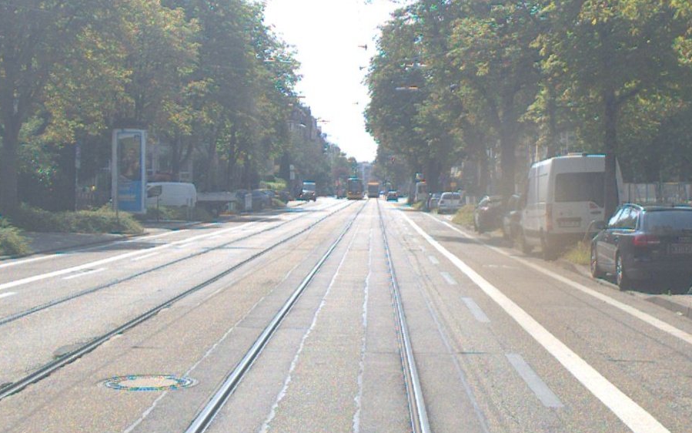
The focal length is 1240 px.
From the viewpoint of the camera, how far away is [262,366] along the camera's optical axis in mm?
10853

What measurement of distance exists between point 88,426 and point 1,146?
43.9m

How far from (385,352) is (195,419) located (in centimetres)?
351

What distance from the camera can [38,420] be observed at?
830 centimetres

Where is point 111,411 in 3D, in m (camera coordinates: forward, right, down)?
(8.60, -1.60, 1.26)

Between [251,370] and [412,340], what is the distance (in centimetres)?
233

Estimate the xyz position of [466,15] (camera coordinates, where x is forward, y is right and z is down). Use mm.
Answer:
(45895, 4493, -7133)

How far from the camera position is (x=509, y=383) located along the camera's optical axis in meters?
9.98

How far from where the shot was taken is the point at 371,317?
14.9 m

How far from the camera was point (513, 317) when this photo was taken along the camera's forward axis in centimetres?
1531

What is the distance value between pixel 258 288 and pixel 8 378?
9177 millimetres

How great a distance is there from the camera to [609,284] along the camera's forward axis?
22.4 metres

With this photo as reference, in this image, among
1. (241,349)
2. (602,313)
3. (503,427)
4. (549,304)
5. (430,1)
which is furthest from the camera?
(430,1)

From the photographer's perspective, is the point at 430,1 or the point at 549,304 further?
the point at 430,1

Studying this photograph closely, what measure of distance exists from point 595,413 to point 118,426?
3.25m

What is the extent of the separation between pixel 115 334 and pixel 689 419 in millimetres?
6501

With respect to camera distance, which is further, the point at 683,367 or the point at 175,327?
the point at 175,327

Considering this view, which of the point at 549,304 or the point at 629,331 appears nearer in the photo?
the point at 629,331

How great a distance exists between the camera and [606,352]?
12044 millimetres

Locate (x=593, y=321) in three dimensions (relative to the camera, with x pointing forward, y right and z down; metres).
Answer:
(15.08, 3.01, 1.22)

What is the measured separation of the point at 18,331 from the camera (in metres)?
13.1

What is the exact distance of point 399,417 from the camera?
8.45 metres

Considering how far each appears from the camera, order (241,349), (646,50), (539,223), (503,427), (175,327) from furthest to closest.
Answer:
(539,223), (646,50), (175,327), (241,349), (503,427)
